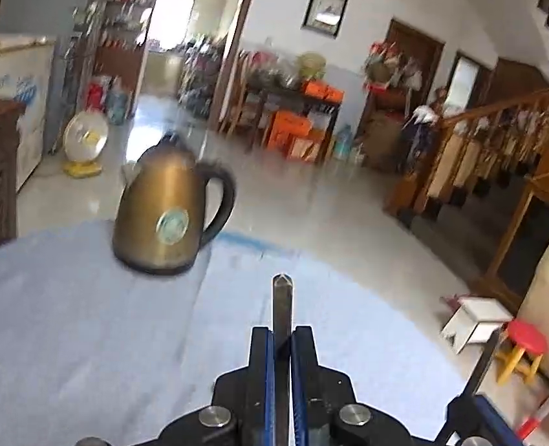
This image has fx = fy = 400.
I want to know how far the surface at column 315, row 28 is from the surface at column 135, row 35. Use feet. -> 7 feet.
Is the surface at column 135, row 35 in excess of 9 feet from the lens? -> Yes.
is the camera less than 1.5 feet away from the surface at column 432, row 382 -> No.
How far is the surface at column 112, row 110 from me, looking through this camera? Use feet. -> 12 feet.
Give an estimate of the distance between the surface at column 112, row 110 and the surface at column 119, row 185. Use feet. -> 5 feet.
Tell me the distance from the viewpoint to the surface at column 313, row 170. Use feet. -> 13 feet.
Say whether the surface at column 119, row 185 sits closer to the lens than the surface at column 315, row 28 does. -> Yes.
